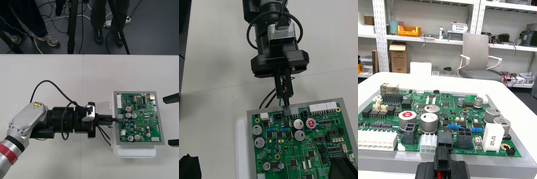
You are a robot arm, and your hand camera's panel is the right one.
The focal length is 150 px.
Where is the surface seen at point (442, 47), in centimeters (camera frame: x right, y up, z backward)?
(-10.3, 78.3, -283.2)

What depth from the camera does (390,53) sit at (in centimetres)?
238.9

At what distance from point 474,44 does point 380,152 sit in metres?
2.168

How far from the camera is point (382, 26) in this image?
221.9cm

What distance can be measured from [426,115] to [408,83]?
58.1 cm

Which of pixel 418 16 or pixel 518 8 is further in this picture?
pixel 418 16

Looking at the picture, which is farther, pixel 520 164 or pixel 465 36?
pixel 465 36

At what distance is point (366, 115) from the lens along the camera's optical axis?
169 millimetres

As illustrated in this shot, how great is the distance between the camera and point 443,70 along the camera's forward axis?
2.966m

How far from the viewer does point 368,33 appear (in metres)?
2.298

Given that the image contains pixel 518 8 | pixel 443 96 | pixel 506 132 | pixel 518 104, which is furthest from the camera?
pixel 518 8

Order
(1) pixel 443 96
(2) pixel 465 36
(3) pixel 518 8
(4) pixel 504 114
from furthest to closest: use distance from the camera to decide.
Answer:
(3) pixel 518 8
(2) pixel 465 36
(4) pixel 504 114
(1) pixel 443 96

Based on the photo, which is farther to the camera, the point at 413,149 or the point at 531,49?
the point at 531,49

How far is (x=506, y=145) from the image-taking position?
14.5 centimetres

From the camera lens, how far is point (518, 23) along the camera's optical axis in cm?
280.8

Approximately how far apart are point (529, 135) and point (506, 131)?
1.048ft

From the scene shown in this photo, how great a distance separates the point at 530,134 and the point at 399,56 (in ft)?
7.707

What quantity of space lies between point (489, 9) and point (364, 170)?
10.105ft

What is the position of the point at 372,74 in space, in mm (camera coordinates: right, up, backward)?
(-1280, 260, -2481)

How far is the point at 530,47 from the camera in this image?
2570mm

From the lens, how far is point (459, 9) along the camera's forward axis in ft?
8.752

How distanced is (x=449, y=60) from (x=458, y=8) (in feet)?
2.989

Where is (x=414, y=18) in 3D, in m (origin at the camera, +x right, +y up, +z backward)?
(-0.581, 1.268, -2.680)
